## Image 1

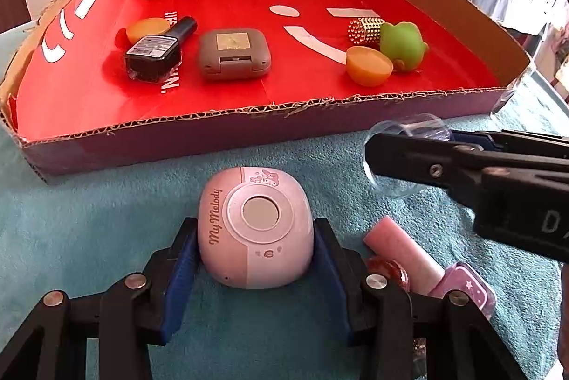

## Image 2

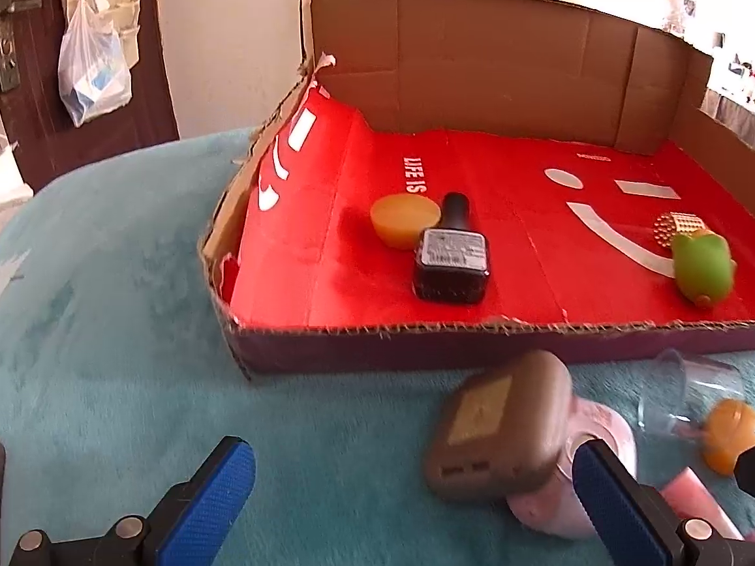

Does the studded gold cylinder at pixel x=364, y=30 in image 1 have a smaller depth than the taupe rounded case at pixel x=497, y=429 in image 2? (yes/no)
no
